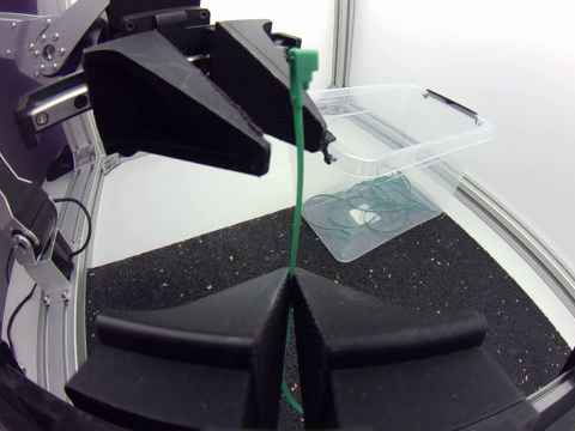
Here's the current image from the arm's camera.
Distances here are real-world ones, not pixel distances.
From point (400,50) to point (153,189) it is 24.9 in.
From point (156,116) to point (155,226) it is 14.9 in.
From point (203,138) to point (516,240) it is 20.8 in.
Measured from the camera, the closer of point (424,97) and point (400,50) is point (424,97).
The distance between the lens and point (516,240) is 14.3 in.
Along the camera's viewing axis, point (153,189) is 19.7 in out.
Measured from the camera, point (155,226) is 16.7 in away.
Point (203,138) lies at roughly 3.3 in from the camera.
